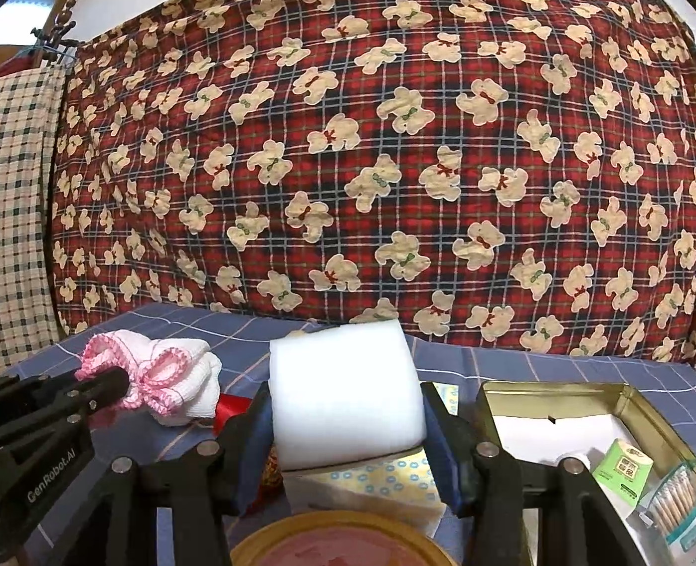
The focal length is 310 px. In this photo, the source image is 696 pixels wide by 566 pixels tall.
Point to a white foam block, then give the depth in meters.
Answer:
(344,394), 0.105 meters

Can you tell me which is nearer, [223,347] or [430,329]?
[223,347]

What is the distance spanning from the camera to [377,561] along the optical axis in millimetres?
86

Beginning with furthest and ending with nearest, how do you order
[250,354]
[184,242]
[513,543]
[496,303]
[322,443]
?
[184,242] → [496,303] → [250,354] → [322,443] → [513,543]

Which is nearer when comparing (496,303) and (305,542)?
(305,542)

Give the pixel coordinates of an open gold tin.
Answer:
(641,415)

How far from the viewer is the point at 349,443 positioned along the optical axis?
0.10 metres

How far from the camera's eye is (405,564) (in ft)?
0.28

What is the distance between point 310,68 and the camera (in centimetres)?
38.6

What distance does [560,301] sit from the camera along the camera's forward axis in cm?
39.4

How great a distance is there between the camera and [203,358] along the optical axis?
0.541 ft

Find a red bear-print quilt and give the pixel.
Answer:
(392, 164)

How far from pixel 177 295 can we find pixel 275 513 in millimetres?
527

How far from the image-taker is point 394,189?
39.8 centimetres

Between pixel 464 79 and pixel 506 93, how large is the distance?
0.06 meters

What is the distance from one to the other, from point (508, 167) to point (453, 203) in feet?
0.32

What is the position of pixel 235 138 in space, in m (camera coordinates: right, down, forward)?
(-0.177, -0.233, 0.427)

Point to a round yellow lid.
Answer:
(342, 565)

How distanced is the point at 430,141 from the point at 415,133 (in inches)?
0.90

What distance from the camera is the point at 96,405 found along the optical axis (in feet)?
0.34

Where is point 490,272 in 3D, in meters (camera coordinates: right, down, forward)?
(0.204, -0.018, 0.405)
